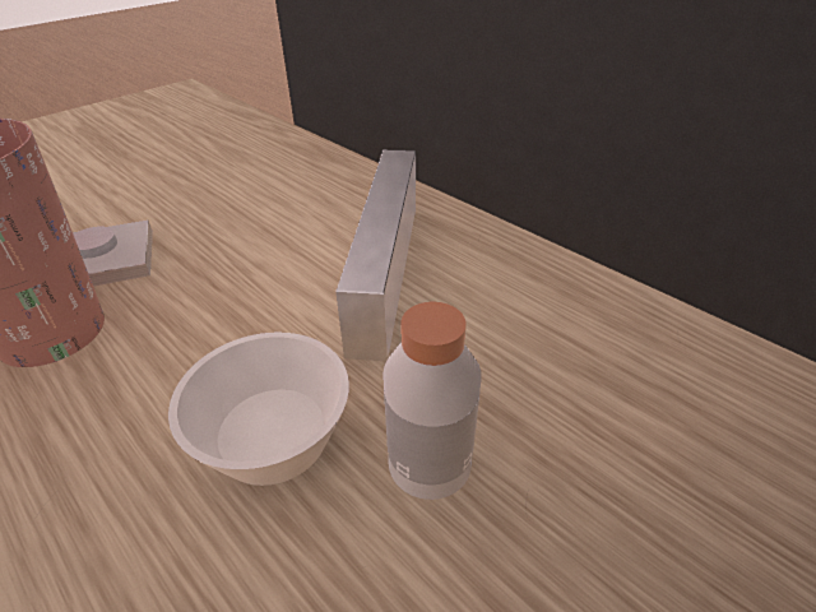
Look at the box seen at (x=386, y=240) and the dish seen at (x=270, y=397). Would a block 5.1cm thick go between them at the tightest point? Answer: no
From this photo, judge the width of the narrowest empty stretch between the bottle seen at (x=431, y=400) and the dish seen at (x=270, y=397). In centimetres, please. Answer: 2.4
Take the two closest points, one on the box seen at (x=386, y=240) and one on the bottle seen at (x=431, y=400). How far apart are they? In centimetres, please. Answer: 6.2
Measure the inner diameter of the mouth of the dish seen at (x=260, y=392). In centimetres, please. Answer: 9.1
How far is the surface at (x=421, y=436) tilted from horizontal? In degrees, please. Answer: 90
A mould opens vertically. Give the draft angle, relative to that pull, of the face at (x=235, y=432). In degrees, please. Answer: 90
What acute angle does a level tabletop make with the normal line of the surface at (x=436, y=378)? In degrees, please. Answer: 28
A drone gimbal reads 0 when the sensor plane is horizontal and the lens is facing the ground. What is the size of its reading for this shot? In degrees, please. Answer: 50
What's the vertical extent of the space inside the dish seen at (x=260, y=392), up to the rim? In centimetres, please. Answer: 3.5
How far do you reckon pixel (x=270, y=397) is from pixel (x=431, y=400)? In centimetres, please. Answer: 14.1
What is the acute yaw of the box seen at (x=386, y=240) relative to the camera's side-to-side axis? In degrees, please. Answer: 84
